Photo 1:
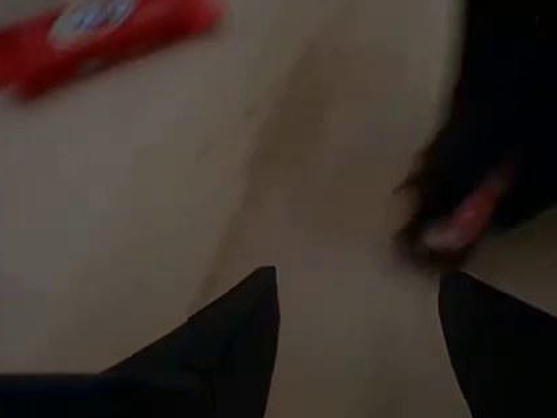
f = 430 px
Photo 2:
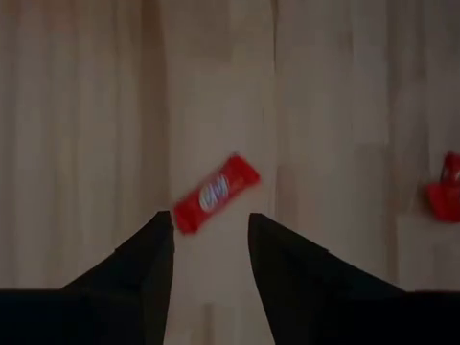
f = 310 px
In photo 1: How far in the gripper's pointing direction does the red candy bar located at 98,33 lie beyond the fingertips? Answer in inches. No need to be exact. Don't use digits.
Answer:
four inches
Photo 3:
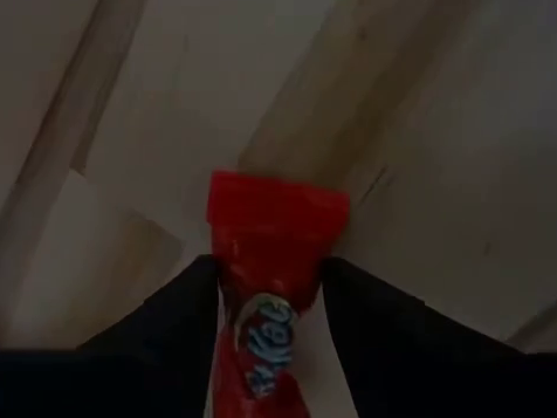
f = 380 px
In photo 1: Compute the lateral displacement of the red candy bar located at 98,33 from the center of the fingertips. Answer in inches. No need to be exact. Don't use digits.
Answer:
four inches left
